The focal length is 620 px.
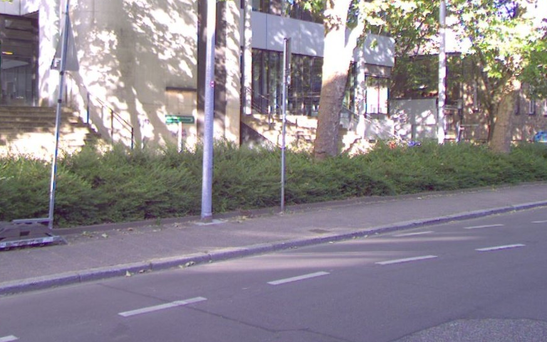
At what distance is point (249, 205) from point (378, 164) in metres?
4.52

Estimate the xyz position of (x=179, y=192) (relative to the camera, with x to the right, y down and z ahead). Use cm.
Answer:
(-163, 35, 1062)

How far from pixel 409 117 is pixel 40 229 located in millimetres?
42554

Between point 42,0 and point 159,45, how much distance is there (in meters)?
4.24

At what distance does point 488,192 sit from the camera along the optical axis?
17.0 m

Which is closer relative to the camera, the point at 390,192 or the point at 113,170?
the point at 113,170

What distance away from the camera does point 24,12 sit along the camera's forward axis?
20.6 m

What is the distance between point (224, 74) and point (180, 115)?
2.49 meters

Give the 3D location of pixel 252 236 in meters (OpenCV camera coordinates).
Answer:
(-0.34, 0.94, 9.39)

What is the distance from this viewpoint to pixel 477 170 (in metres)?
18.4

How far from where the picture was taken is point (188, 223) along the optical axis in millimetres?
10128

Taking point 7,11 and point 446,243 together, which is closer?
point 446,243

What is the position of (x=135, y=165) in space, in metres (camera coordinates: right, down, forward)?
(-2.55, -0.08, 11.22)

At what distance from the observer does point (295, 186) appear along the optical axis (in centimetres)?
1259

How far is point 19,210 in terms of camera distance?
8.32 metres

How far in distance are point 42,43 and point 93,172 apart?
11.4 m

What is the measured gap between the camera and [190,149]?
1288cm

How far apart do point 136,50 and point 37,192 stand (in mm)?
11015

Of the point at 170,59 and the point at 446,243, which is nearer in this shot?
the point at 446,243

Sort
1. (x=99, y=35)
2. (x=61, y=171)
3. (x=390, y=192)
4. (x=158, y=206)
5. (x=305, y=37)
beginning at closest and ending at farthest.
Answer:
(x=61, y=171)
(x=158, y=206)
(x=390, y=192)
(x=99, y=35)
(x=305, y=37)

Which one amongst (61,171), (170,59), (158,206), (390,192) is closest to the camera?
(61,171)

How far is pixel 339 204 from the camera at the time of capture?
13.2 metres

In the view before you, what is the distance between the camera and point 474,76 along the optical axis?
168 ft
